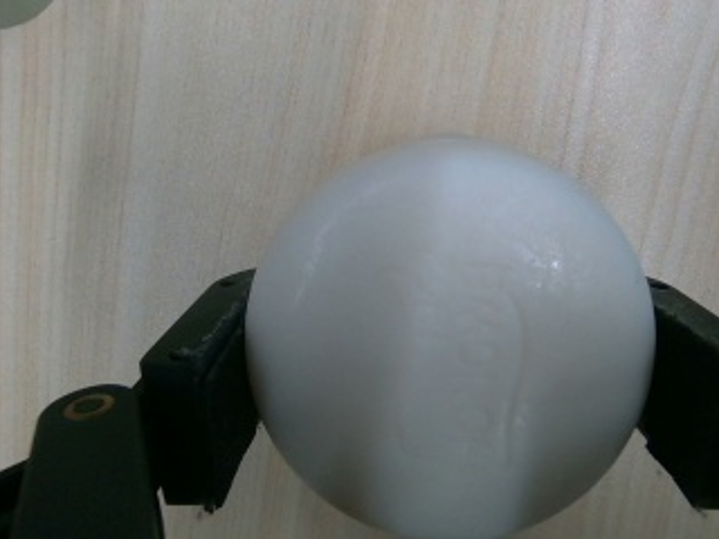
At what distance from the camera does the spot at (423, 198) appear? 6.8 centimeters
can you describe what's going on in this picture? a black two-fingered gripper has a round, smooth white object between its fingers. below it is a pale surface with a wood grain pattern, and a bit of something greyish pokes into the top left corner.
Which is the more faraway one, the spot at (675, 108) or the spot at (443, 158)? the spot at (675, 108)
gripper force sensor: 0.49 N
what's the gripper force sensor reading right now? 0.49 N
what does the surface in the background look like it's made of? light wood, or something wood-look
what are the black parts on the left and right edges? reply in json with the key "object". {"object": "gripper fingers"}
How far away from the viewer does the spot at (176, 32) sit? 11.9 centimeters
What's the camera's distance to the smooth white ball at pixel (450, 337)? 6.8 centimeters
